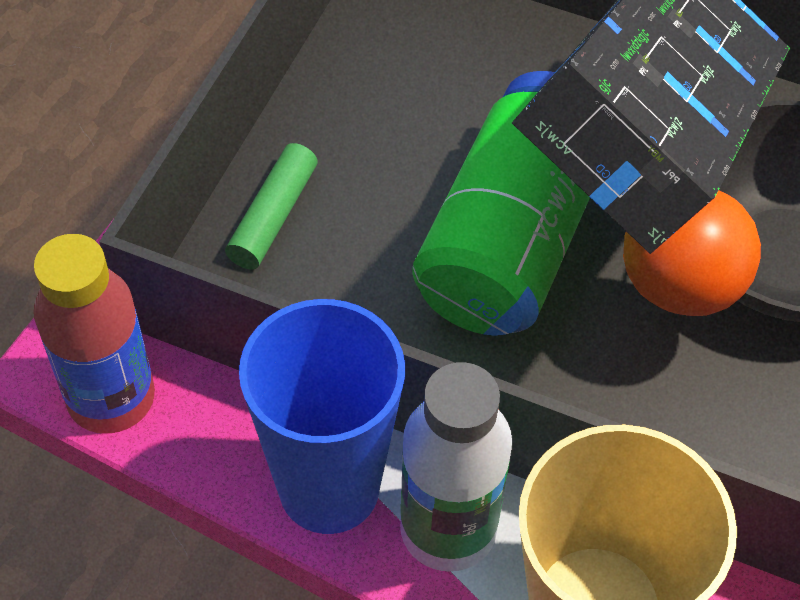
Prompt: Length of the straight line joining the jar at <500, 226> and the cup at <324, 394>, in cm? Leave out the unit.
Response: 11.7

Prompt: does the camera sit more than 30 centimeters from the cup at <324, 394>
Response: Yep

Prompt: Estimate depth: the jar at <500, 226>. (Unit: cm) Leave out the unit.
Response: 70.6

